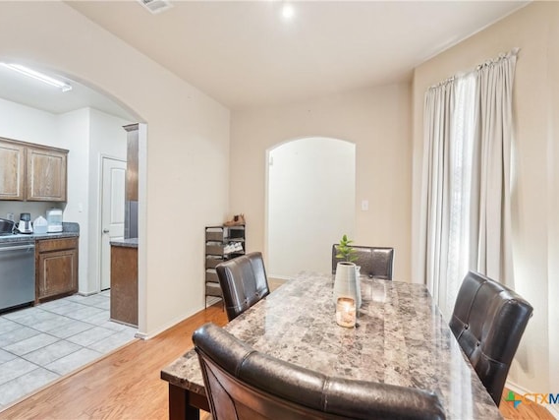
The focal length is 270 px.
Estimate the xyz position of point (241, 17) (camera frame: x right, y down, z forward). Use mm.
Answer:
(-290, -1447, 2024)

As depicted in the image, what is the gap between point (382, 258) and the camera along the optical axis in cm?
216

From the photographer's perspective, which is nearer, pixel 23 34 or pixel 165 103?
pixel 23 34

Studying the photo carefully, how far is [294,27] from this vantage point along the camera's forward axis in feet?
7.03

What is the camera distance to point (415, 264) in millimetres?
2843

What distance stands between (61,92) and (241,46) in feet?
8.56

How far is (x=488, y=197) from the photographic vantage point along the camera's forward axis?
2061 millimetres

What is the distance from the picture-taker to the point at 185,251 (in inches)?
126

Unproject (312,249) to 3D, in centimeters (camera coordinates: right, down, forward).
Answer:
(55, 66, 454)

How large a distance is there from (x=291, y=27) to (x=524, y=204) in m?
2.17

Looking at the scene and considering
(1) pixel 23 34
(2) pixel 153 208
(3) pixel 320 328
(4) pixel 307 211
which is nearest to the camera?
(3) pixel 320 328

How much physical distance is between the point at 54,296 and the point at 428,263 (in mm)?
4727

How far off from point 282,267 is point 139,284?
251 cm

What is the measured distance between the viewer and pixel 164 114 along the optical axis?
2.84 metres

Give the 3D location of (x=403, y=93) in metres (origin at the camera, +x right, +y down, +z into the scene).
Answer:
(1.42, -1.33, 3.14)

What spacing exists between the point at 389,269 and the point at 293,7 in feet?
6.75

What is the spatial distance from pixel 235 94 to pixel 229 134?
2.29ft

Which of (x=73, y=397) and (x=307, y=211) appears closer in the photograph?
(x=73, y=397)

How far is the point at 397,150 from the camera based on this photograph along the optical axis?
3.15 m

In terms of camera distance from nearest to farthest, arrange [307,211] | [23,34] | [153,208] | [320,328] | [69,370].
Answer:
[320,328], [23,34], [69,370], [153,208], [307,211]

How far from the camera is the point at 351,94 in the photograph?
3368 mm

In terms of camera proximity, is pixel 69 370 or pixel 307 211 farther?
pixel 307 211

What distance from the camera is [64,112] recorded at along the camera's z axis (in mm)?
4068
